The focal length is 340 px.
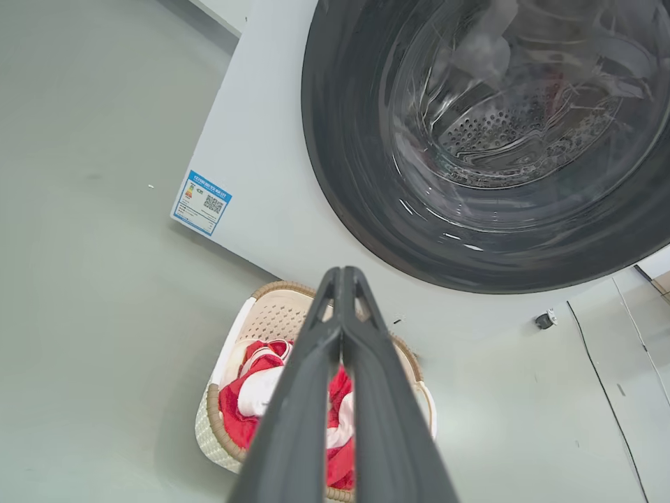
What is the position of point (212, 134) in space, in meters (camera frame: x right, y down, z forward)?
(-0.170, -0.163, 0.478)

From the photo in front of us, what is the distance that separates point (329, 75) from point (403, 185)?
16.4 centimetres

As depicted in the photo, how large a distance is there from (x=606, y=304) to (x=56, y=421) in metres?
2.365

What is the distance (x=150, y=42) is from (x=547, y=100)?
3.278ft

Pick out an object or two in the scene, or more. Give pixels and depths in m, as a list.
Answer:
- basket (272, 316): 0.497 m

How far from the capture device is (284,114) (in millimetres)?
432

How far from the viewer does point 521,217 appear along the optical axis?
474 millimetres

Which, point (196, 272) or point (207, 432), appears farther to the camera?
point (196, 272)

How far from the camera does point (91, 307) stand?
0.471m

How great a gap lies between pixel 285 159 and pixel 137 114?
0.481 metres

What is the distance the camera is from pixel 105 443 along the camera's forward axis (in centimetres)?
39.1

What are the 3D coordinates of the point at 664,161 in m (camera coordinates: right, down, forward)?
(0.379, -0.104, 0.370)

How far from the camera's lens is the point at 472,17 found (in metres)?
0.351

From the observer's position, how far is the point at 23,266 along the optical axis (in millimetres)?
450

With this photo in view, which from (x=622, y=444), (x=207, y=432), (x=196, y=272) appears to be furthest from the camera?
(x=622, y=444)

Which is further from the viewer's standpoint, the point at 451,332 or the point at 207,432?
the point at 451,332

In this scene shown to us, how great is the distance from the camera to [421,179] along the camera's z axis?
46.2cm

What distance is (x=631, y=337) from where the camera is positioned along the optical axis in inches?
70.69
